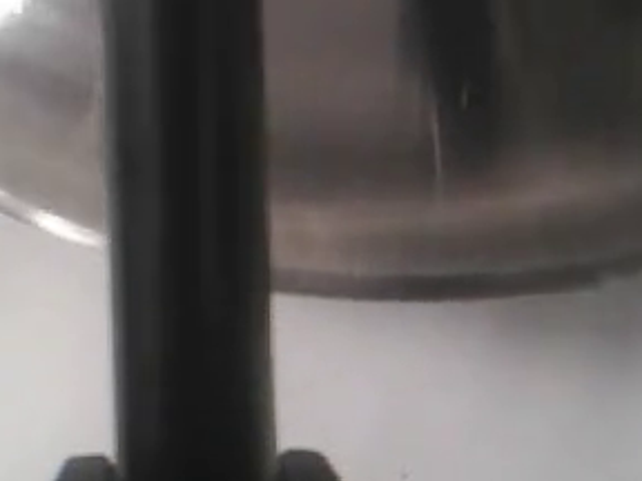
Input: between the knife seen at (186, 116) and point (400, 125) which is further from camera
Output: Point (400, 125).
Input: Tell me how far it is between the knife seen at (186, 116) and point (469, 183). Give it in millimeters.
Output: Approx. 61 mm.
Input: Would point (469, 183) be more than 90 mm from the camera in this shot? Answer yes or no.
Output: Yes.
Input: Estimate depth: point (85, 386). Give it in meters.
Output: Approx. 0.181 m.
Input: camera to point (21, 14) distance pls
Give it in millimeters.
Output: Approx. 159 mm.
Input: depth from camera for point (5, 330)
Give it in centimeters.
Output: Approx. 18.2 cm.
